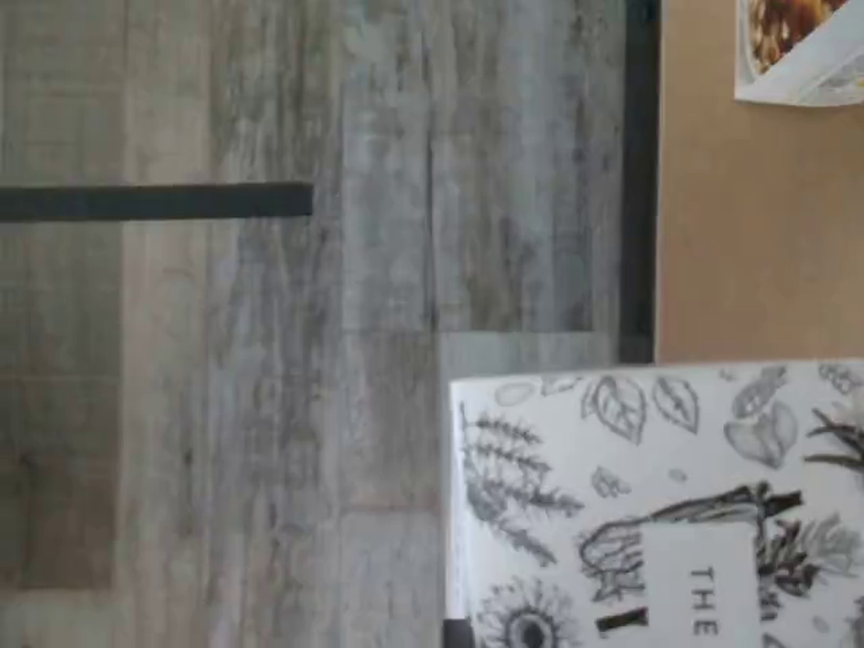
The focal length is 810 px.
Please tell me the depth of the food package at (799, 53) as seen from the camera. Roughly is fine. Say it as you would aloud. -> Thirty centimetres.
